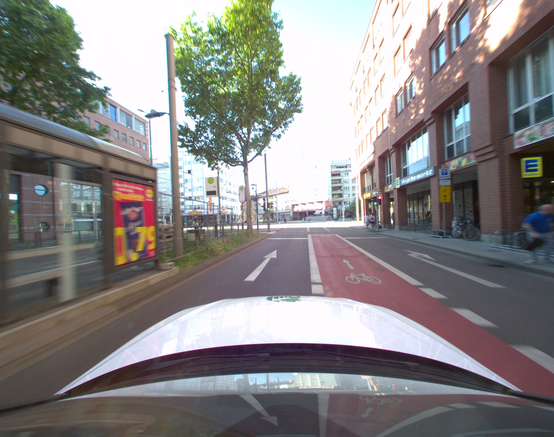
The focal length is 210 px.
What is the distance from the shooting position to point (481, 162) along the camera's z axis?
30.6ft

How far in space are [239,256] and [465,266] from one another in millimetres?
7406

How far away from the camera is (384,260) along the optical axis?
7.16 meters

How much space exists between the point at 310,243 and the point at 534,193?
14267 mm

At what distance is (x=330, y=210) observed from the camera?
3077 inches

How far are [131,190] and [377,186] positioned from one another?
22.6 meters

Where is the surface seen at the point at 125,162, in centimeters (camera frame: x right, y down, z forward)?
(-323, -111, 430)

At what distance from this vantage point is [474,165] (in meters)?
10.3

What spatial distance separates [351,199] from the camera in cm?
7882

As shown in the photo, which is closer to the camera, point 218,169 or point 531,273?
point 531,273

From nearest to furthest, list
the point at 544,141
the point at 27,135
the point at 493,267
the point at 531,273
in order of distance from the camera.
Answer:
1. the point at 27,135
2. the point at 531,273
3. the point at 493,267
4. the point at 544,141

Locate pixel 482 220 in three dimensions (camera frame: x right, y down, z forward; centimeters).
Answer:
(915, 16, 940)

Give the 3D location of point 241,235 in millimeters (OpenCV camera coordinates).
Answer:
(-2389, 1081, 12534)

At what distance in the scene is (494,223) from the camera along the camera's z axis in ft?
28.8

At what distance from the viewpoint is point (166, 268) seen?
522cm

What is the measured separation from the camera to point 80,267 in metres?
5.77

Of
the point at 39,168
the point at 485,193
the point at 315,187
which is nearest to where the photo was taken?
the point at 39,168

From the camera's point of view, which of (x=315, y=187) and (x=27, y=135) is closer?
(x=27, y=135)

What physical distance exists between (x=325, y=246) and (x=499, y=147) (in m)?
8.26

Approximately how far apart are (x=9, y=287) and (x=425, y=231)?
735 inches

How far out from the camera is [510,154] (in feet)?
27.4

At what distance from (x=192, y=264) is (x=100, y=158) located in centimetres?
361

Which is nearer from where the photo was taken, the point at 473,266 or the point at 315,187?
the point at 473,266
